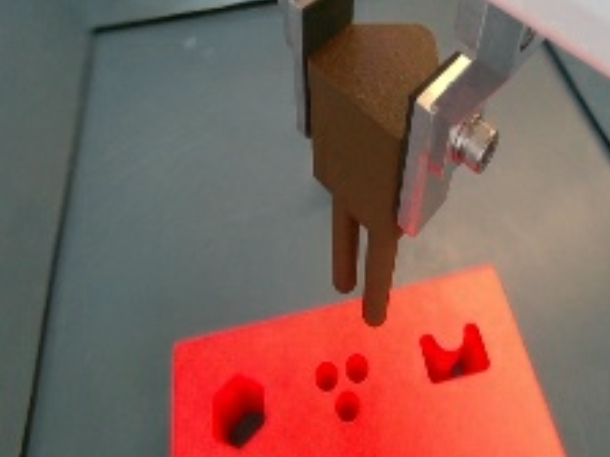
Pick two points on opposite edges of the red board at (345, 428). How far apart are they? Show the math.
Real span ≈ 23.1 cm
Edges: (175, 428), (554, 428)
Span in pixels = 554 - 175 = 379 px
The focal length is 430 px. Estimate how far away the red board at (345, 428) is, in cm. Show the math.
Depth = focal length × real span / span in pixels = 430 × 23.1 / 379 = 26.2 cm
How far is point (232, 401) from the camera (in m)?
0.287
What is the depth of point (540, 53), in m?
0.503
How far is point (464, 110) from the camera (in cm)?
10.4
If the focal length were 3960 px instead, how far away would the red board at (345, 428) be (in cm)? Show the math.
Depth = focal length × real span / span in pixels = 3960 × 23.1 / 379 = 241.4 cm
